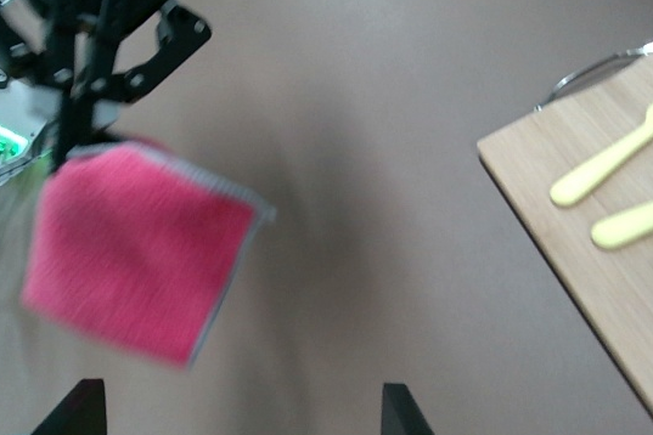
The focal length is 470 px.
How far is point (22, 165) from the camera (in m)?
0.875
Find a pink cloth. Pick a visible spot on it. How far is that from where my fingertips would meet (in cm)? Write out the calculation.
Where the fingertips would meet: at (247, 393), depth ~ 16.4 cm
Pink cloth: at (142, 235), depth ~ 22.3 cm
Forward = object depth - fingertip depth = 22.3 - 16.4 = 5.9 cm
Right of the fingertips ~ -5.4 cm
Down from the fingertips ~ -5.3 cm
Straight-line distance = sqrt(forward**2 + right**2 + down**2) = sqrt(5.9**2 + (-5.4)**2 + (-5.3)**2) = 9.6 cm
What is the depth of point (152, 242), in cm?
22.3
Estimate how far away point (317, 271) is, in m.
0.488
